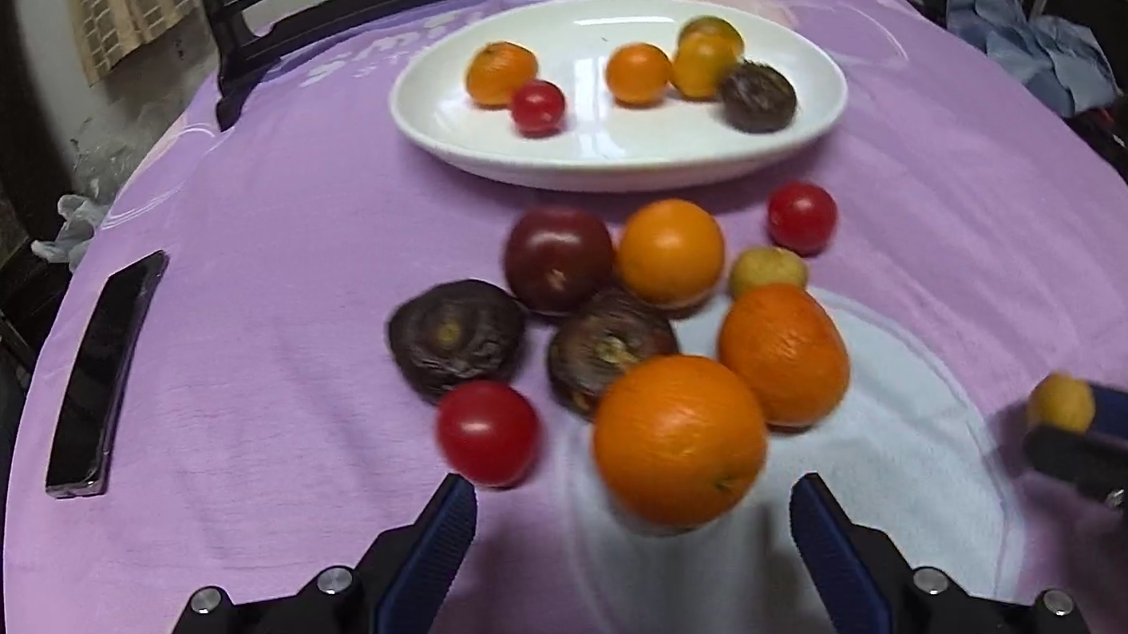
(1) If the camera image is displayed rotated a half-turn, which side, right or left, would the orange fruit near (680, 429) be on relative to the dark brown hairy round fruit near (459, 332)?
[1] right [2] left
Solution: 2
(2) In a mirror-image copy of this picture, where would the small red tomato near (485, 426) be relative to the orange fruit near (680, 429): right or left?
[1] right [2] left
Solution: 1
